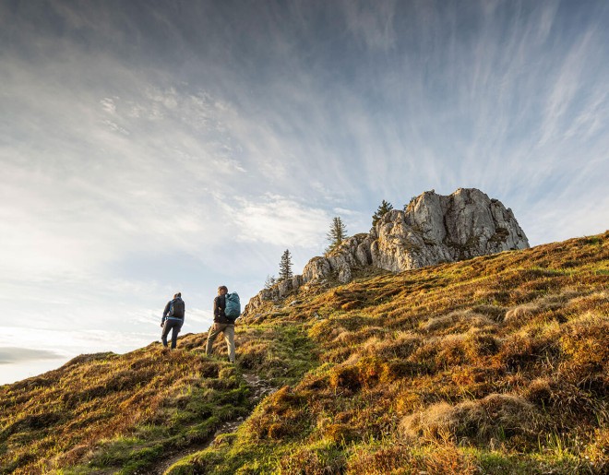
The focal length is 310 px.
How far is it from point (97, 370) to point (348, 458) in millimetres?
18035

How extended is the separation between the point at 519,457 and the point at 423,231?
257 ft

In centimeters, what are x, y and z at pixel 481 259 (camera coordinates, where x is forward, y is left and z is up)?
(3728, -2135, -268)

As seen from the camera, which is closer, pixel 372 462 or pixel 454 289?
pixel 372 462

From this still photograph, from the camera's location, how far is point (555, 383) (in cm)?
611

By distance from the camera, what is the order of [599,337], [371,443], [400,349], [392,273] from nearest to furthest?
1. [371,443]
2. [599,337]
3. [400,349]
4. [392,273]

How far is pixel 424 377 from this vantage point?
8.33 metres

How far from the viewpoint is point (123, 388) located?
45.2 ft

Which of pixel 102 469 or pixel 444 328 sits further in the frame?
pixel 444 328

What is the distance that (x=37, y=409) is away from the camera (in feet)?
40.9

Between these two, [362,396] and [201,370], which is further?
[201,370]

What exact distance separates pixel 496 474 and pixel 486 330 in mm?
7871

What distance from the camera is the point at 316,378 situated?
33.7ft

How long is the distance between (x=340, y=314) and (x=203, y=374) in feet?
42.5

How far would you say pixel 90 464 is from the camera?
7.23 m

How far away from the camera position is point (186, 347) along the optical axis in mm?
21266

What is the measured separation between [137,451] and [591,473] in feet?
29.1

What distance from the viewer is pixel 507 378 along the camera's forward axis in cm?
691

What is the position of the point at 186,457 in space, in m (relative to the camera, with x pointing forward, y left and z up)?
(6.91, 2.64, -4.94)

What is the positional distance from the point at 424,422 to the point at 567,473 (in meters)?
2.31

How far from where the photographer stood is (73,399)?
13180mm

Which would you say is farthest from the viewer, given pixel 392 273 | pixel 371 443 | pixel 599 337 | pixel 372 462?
pixel 392 273

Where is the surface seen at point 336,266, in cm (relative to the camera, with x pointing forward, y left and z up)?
(7275, -751, -674)
